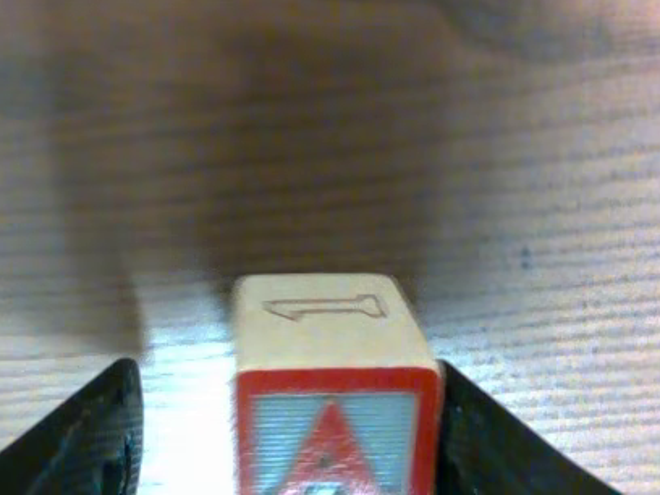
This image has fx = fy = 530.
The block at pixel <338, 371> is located 1.0 in from the end effector's fingertips.
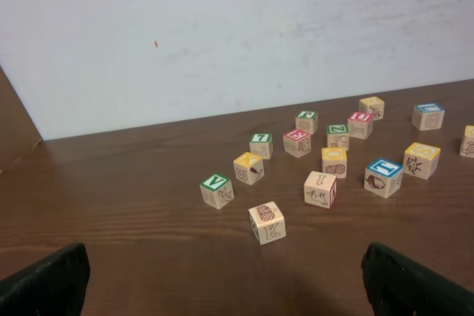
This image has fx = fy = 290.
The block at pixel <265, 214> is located 8.4 in from the end effector's fingertips.
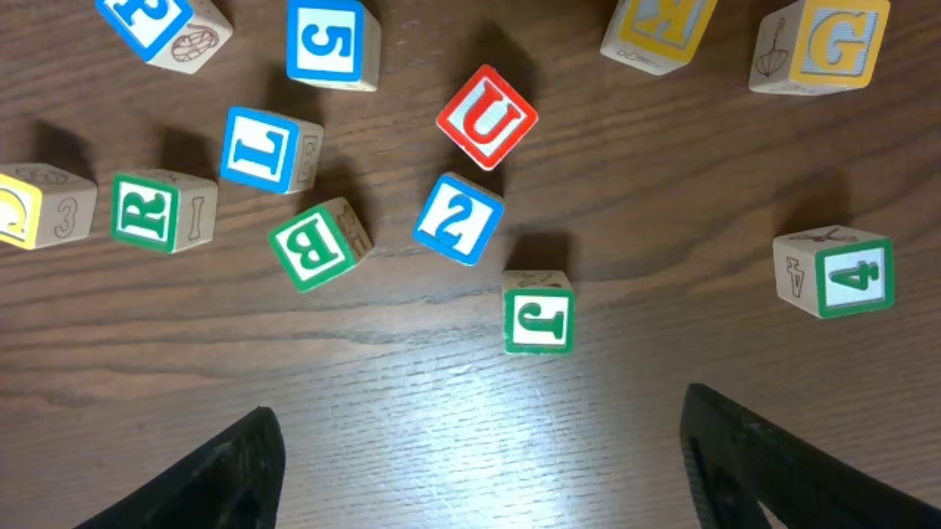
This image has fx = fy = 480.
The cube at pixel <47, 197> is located 8.8 in from the end effector's fingertips.
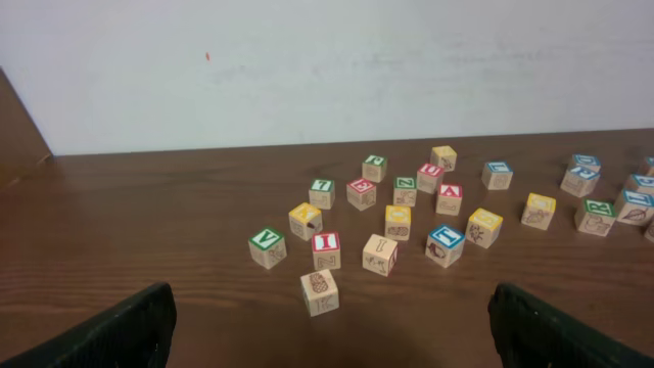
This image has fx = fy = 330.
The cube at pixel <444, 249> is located 11.6 in from the end effector's fingertips.
